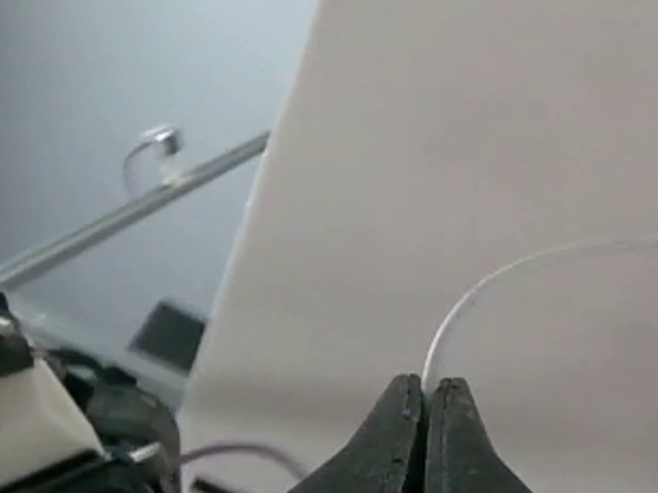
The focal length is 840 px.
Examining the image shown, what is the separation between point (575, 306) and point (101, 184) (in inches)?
72.85

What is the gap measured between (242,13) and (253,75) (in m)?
0.15

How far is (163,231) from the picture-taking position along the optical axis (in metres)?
2.39

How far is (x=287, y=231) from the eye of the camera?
0.80 m

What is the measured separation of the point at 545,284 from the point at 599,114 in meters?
0.16

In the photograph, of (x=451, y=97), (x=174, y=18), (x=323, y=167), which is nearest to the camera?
(x=451, y=97)

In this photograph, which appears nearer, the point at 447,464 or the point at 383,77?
the point at 447,464

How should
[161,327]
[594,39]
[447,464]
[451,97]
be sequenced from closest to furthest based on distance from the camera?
[447,464] < [594,39] < [451,97] < [161,327]

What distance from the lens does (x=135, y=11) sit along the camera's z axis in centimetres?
219.2

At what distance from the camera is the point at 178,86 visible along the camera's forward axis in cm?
220.8

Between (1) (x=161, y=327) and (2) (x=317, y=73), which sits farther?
(1) (x=161, y=327)

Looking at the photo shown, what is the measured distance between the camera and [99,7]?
2.22m

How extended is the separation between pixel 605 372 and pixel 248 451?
0.37m

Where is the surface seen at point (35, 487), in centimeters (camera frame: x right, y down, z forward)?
(-8.5, 7.1, 25.7)

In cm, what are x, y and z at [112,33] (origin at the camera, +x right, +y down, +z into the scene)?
(-53.2, -53.2, 223.2)

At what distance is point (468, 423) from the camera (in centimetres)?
11.4

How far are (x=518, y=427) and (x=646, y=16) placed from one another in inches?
15.40

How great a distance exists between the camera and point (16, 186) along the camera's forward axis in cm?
246.2

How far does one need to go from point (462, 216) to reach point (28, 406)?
525 mm

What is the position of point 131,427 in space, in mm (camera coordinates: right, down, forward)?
(-74, 69, 331)

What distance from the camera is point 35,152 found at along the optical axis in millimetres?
2409

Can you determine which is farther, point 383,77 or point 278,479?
point 278,479

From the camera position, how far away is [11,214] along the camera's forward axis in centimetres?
249.4
